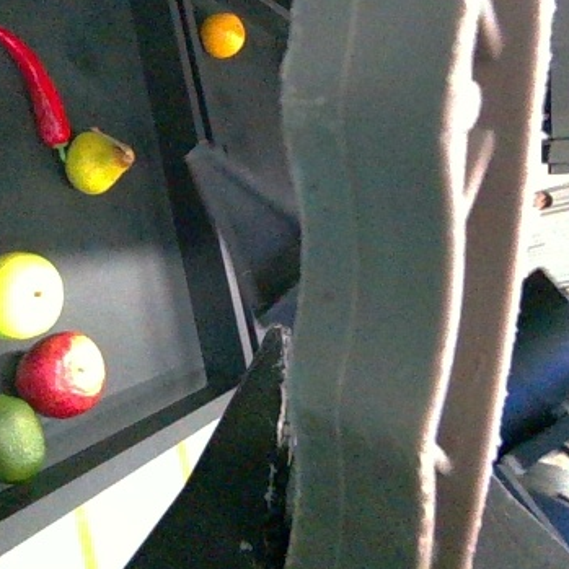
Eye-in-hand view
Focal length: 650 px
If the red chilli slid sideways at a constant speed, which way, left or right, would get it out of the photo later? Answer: right
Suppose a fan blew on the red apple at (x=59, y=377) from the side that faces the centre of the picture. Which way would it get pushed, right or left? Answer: left
